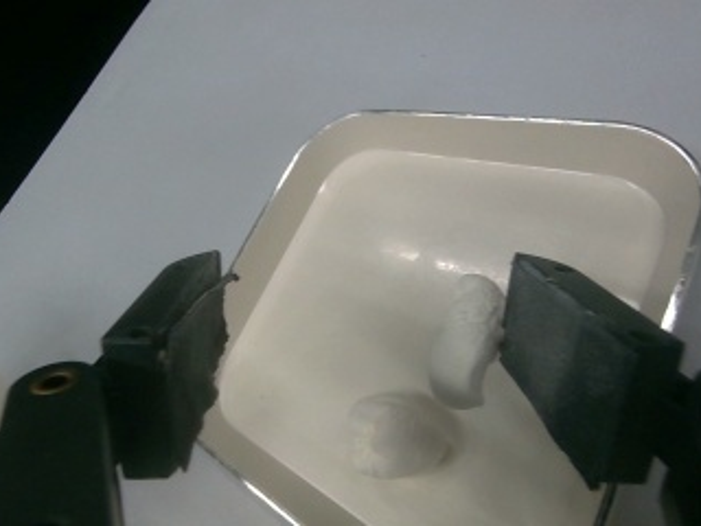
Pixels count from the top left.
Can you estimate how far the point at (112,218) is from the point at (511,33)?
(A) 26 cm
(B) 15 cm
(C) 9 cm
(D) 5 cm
(A) 26 cm
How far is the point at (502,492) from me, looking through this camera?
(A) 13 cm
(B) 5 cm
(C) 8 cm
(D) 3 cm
(A) 13 cm
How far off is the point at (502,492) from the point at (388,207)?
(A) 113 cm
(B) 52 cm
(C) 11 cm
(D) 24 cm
(C) 11 cm
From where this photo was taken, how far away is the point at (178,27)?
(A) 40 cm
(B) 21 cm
(A) 40 cm
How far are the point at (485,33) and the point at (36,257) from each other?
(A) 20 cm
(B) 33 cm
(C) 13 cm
(B) 33 cm
